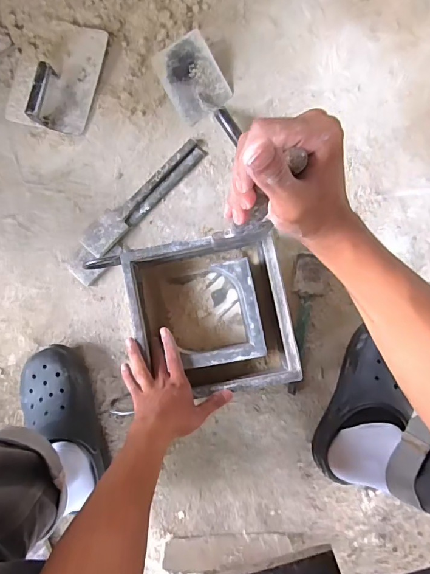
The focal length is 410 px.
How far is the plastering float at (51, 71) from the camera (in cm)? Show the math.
Edges: (70, 23), (43, 127)
Real span ≈ 20.6 cm
Apparent span = sqrt((70 - 43)^2 + (127 - 23)^2) = 107 px
Distance = focal length * real span / apparent span = 410 * 20.6 / 107 = 78.9 cm
